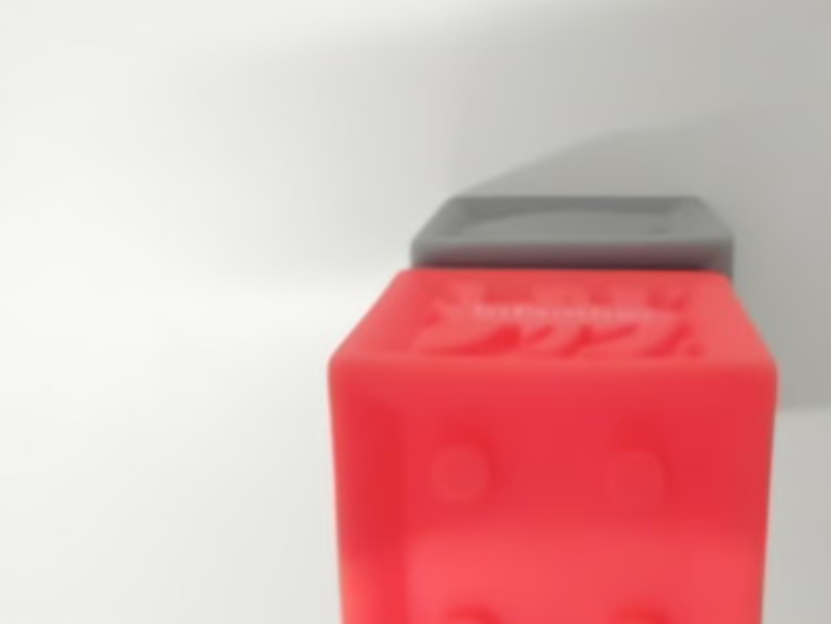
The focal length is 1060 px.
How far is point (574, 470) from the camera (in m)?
0.131
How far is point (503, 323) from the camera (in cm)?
14.6
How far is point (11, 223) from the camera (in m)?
0.227
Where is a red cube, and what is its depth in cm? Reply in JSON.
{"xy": [555, 432], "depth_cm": 13.0}
